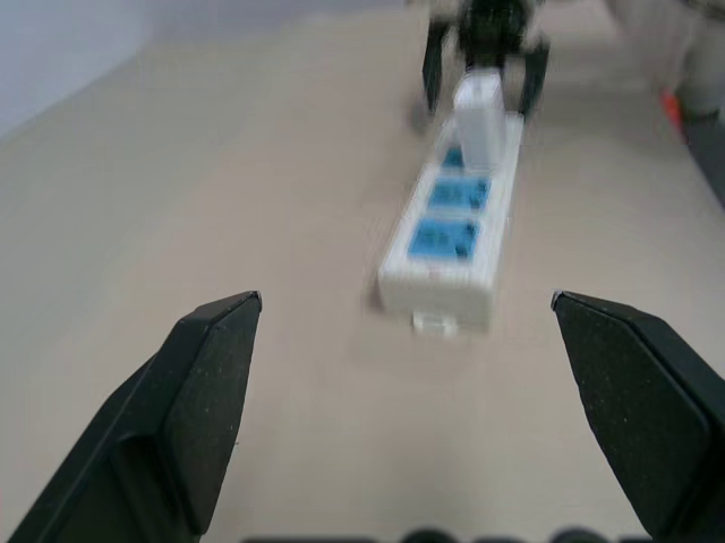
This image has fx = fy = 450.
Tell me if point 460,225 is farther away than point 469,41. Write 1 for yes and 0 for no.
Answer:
0
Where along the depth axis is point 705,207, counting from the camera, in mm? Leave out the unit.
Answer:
265
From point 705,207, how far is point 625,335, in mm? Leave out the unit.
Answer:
255
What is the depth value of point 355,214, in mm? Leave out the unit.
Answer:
318
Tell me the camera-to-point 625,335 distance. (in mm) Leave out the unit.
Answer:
75
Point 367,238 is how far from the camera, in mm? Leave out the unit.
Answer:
298
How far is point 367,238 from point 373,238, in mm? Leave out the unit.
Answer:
4
